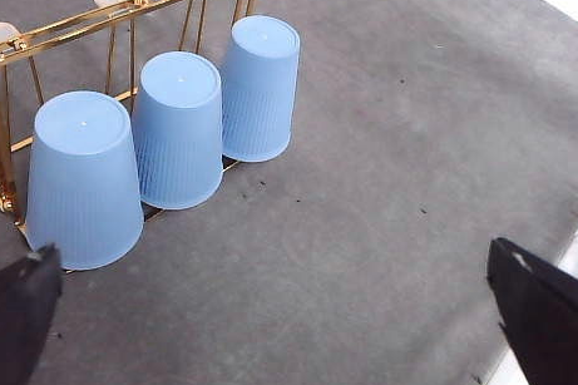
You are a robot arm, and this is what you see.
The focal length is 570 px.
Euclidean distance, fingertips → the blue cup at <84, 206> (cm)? 27.5
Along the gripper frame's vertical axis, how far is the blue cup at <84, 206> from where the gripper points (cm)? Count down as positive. 10.9
